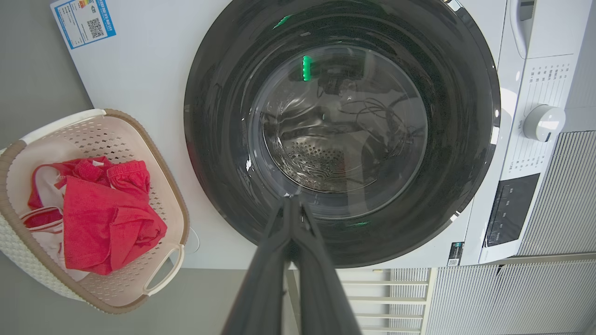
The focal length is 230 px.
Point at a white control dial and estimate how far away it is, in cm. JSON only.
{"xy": [543, 122], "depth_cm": 29.8}
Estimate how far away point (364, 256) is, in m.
0.395
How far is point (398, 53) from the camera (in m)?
0.286
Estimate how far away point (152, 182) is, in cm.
41.3
